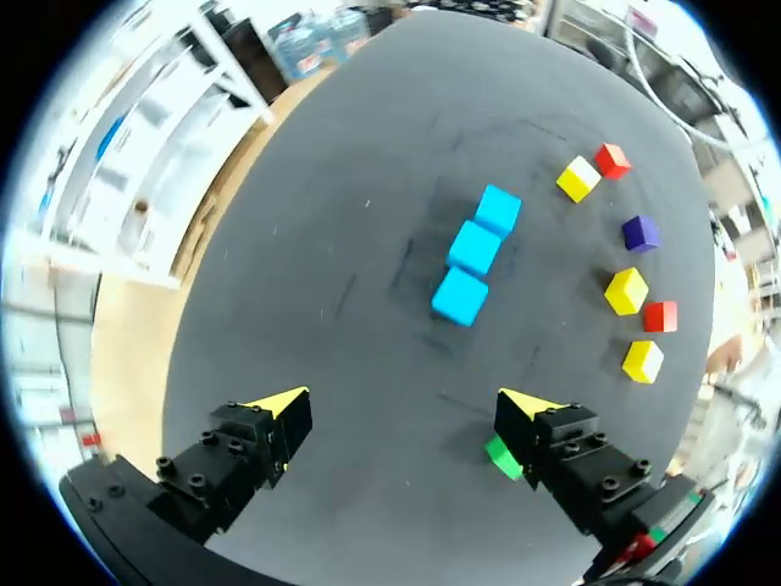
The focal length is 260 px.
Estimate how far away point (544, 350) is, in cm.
18.8
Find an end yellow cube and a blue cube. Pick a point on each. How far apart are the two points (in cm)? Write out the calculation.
End yellow cube: pixel (579, 177), depth ≈ 17.4 cm
Blue cube: pixel (459, 298), depth ≈ 17.0 cm
Gap across the image ≈ 16.5 cm
Depth gap = 17.4 - 17.0 = 0.4 cm
Total distance = √(gap across the image² + depth gap²) = √(16.5² + 0.4²) = 16.5 cm
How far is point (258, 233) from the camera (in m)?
0.22
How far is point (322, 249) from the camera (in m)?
0.21
